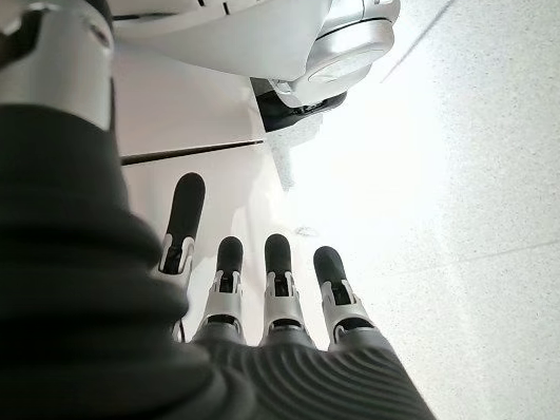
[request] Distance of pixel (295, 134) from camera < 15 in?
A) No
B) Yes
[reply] A
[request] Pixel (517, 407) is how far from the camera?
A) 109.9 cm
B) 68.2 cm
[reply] B
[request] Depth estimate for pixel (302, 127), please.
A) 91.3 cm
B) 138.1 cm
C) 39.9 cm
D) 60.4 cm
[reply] D
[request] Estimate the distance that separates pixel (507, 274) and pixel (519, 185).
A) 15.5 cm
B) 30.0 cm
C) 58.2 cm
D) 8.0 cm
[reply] A
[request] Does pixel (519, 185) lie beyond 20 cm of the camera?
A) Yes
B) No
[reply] A
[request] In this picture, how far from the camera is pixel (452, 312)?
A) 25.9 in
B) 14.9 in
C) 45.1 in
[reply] A
